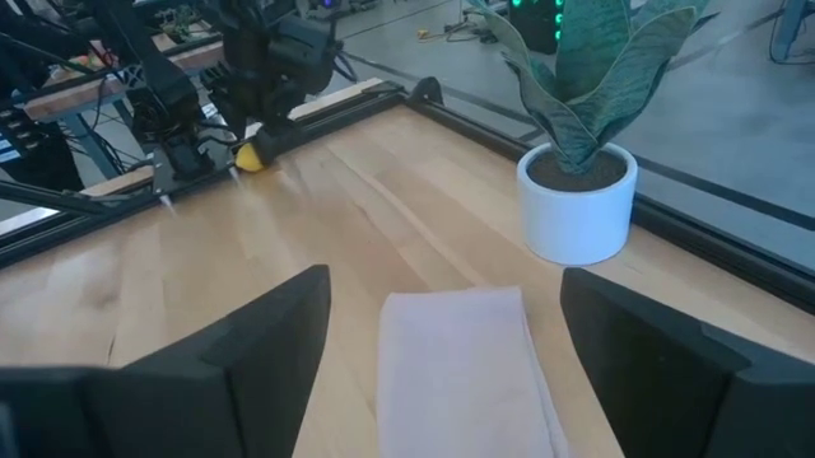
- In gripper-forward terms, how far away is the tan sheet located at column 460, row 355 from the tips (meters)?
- 0.153 m.
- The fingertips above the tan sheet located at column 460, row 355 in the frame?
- Yes.
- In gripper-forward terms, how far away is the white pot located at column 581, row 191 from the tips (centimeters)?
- 22.4 cm.
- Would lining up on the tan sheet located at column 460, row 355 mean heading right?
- Yes.
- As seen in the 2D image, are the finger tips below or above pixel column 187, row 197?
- Below.
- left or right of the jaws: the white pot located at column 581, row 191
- Right.
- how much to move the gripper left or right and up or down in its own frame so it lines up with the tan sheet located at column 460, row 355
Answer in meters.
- Right 0.024 m, then down 0.135 m.
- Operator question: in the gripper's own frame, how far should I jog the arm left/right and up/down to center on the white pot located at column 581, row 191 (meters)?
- Right 0.124 m, then down 0.033 m.
